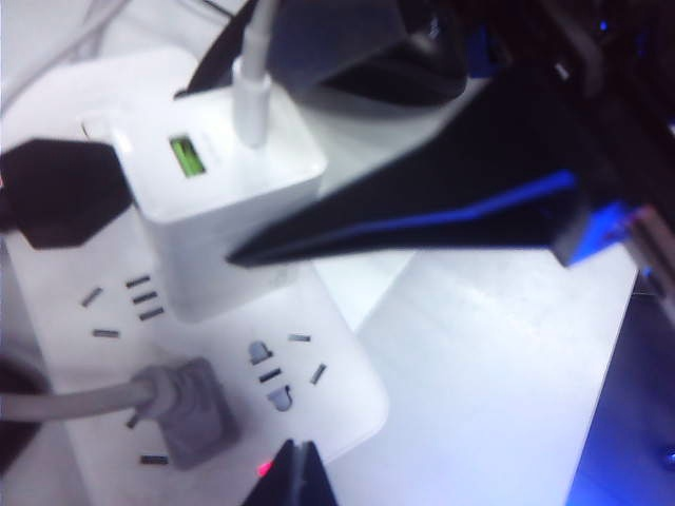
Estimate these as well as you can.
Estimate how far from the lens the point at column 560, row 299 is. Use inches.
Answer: The point at column 560, row 299 sits about 11.7 inches away.
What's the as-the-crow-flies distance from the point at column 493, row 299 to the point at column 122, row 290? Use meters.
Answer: Estimated: 0.204 meters.
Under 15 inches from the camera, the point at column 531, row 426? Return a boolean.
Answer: True
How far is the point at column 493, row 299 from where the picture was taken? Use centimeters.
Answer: 28.6 centimeters, roughly.
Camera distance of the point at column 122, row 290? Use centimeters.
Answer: Close to 16.5 centimeters.
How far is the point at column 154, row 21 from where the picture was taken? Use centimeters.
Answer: I'd estimate 25.4 centimeters.
